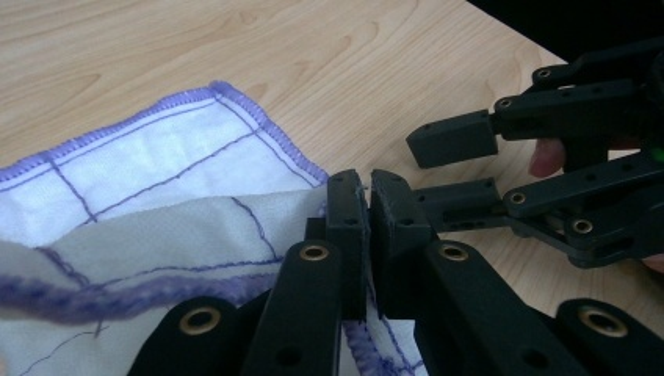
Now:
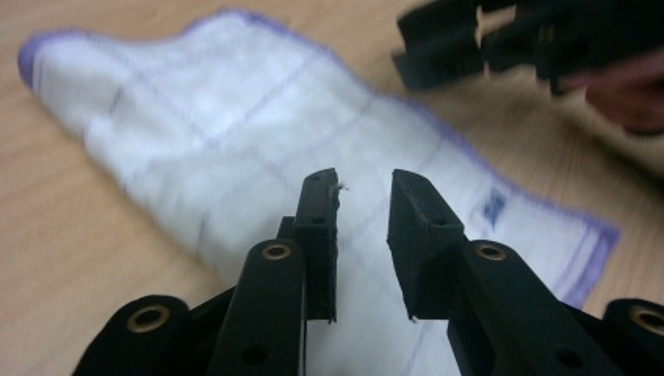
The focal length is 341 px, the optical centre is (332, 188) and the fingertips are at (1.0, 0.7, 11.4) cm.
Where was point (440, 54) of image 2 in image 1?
[458, 212]
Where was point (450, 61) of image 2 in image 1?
[467, 222]
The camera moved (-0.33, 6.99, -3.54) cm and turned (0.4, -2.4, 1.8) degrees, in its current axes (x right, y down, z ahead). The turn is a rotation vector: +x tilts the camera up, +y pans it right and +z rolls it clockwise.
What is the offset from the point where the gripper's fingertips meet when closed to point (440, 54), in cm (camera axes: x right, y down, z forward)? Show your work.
In image 1: (458, 212)
Lens distortion: small
Without the rotation = (458, 212) rotated by (-0.4, 2.4, -1.8) degrees = (475, 211)
Parallax in y = 211 - 54 = 157 px
Pixels from centre = 211 - 188 = 23 px
Depth = (focal length * move down - pixels from centre * move ahead) / parallax = (341 * 6.99 - 23 * (-3.54)) / 157 = (2383.59 - (-81.42)) / 157 = 2465.01 / 157 = 15.7 cm
Right of the camera = (x - centre x) * depth / focal length = (440 - 332) * 15.7 / 341 = 5.0 cm
Down from the camera = (y - centre y) * depth / focal length = (54 - 188) * 15.7 / 341 = -6.2 cm
Offset = (right, down, depth) - fingertips = (5.0, -6.2, 15.7) - (1.0, 0.7, 11.4) = (4.0, -6.9, 4.3) cm
Would closing now pinch that exact spot? no
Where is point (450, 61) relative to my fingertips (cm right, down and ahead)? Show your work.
In image 1: (467, 222)
Lens distortion: small
Without the rotation = (467, 222) rotated by (-0.4, 2.4, -1.8) degrees = (485, 220)
Parallax in y = 220 - 61 = 159 px
Pixels from centre = 220 - 188 = 32 px
Depth = (focal length * move down - pixels from centre * move ahead) / parallax = (341 * 6.99 - 32 * (-3.54)) / 159 = (2383.59 - (-113.28)) / 159 = 2496.87 / 159 = 15.7 cm
Right of the camera = (x - centre x) * depth / focal length = (450 - 332) * 15.7 / 341 = 5.4 cm
Down from the camera = (y - centre y) * depth / focal length = (61 - 188) * 15.7 / 341 = -5.8 cm
Offset = (right, down, depth) - fingertips = (5.4, -5.8, 15.7) - (1.0, 0.7, 11.4) = (4.4, -6.5, 4.3) cm
Would closing now pinch that exact spot? no
